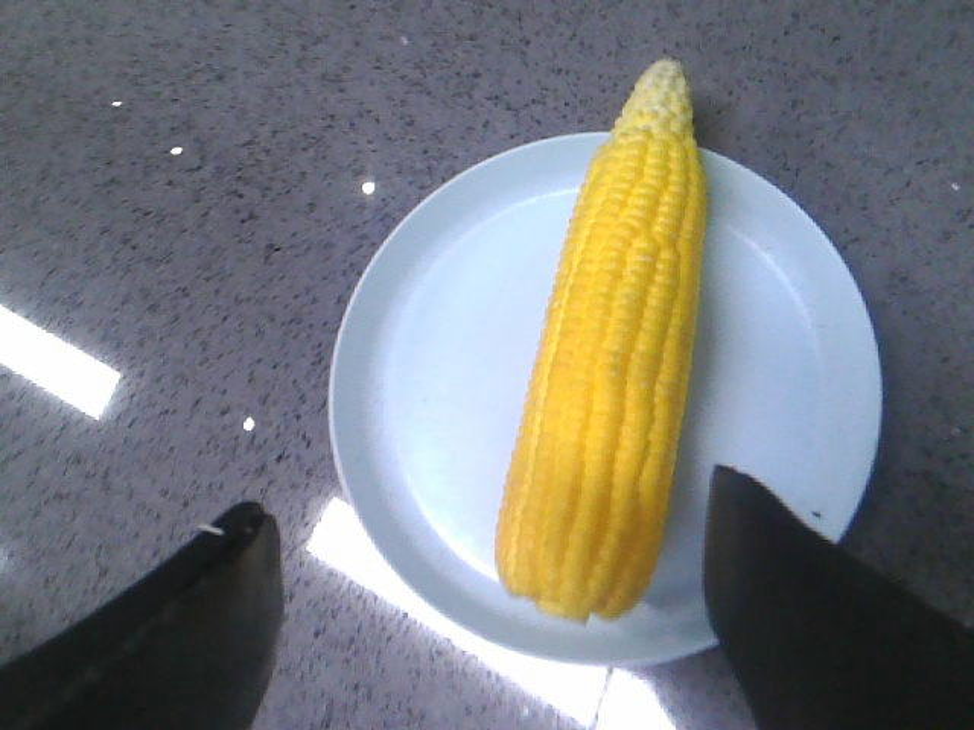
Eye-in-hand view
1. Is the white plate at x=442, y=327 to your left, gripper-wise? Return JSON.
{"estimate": true}
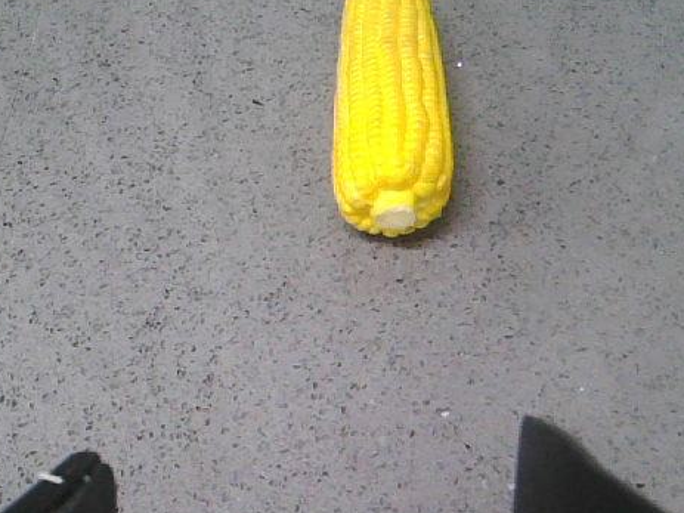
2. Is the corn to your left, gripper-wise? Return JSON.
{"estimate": false}
